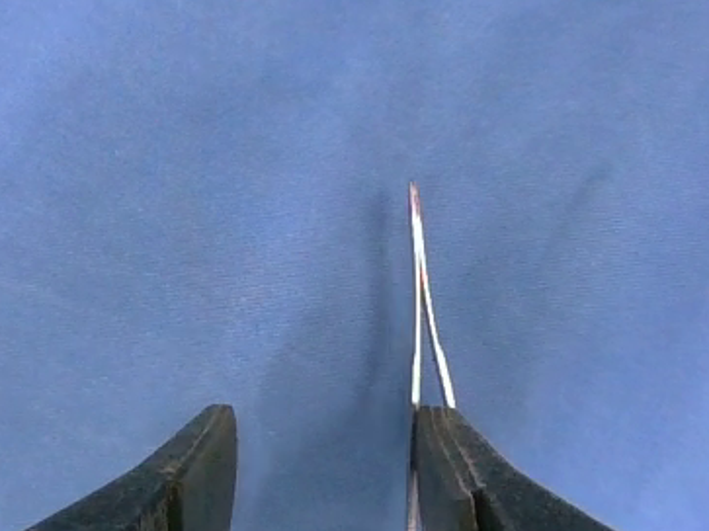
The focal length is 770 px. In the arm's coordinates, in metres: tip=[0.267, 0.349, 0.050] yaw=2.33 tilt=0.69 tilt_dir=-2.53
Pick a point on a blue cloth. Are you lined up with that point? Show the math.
Blue cloth: at (86, 125)
Spot straight below the gripper: (313, 378)
Gap right in the image ≈ -0.048 m
Gap up in the image ≈ 0.057 m
Image right, in the arm's axes = (cos(yaw), sin(yaw)) = (cos(2.33), sin(2.33)) = (-0.688, 0.725)
Image up, in the arm's axes = (-sin(yaw), cos(yaw)) = (-0.725, -0.688)
Move = gap right × image right + gap up × image up = -0.048 × (-0.688, 0.725) + 0.057 × (-0.725, -0.688) = (-0.008, -0.074) m
Target = tip + move = (0.267, 0.349) + (-0.008, -0.074) = (0.259, 0.275) m
Distance to move = √((-0.008)² + (-0.074)²) = 0.074 m
Lined up (within 0.02 m)? 0.074 ≥ 0.02, so no
